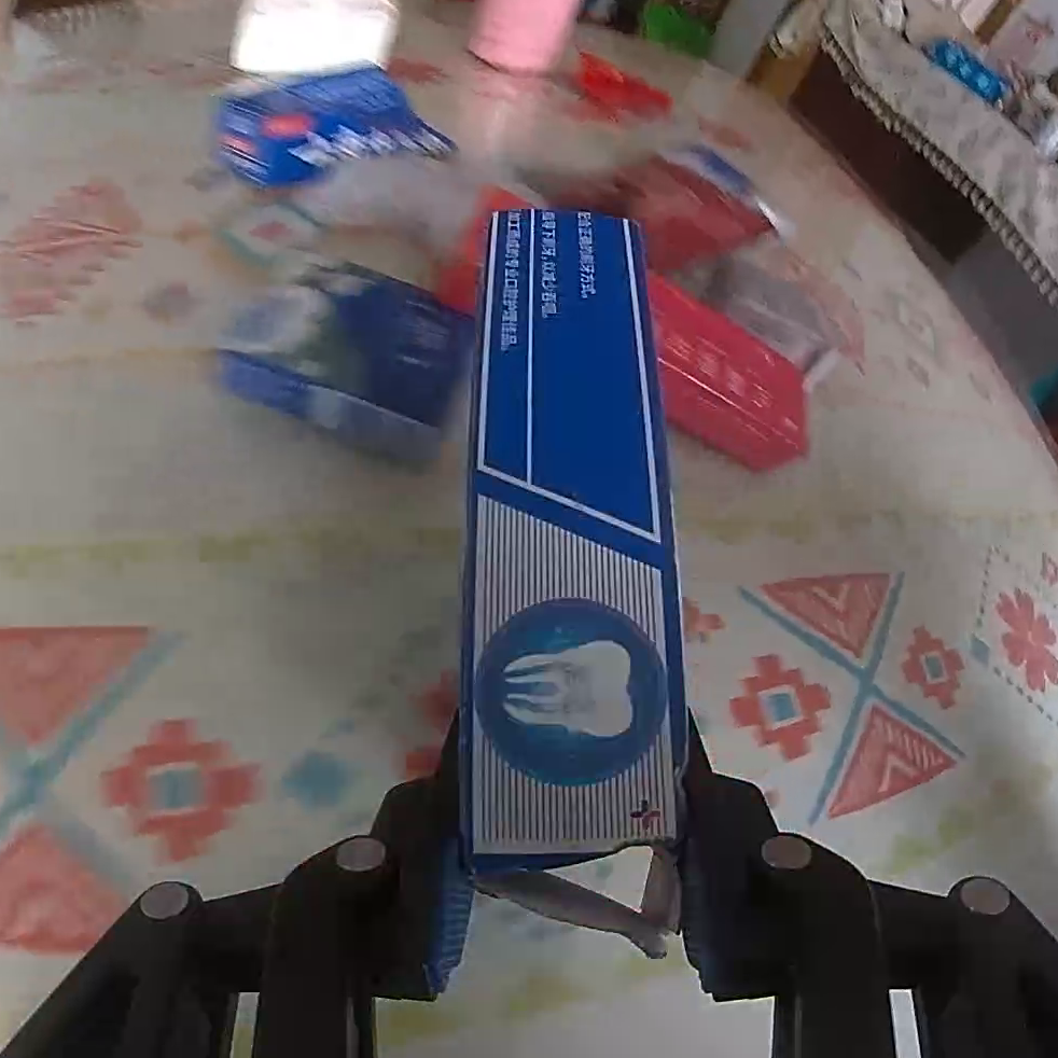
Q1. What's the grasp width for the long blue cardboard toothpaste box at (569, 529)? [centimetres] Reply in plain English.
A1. The long blue cardboard toothpaste box at (569, 529) is roughly 3.2 cm across.

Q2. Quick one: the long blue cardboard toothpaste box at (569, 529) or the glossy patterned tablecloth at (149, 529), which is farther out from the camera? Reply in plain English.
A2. Checking the glossy patterned tablecloth at (149, 529) against the long blue cardboard toothpaste box at (569, 529), the farther from the camera turns out to be the glossy patterned tablecloth.

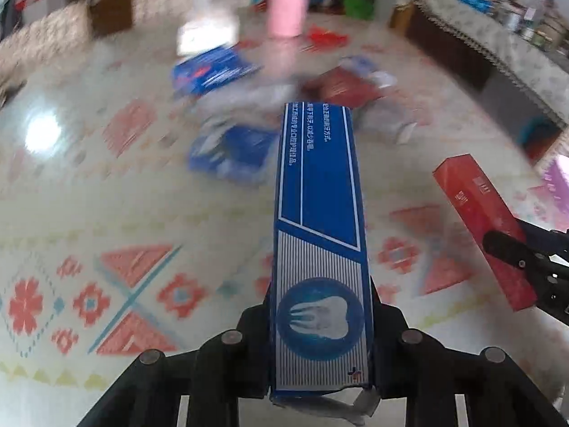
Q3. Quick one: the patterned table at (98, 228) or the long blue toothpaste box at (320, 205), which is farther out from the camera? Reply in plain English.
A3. Checking the long blue toothpaste box at (320, 205) against the patterned table at (98, 228), the farther from the camera turns out to be the patterned table.

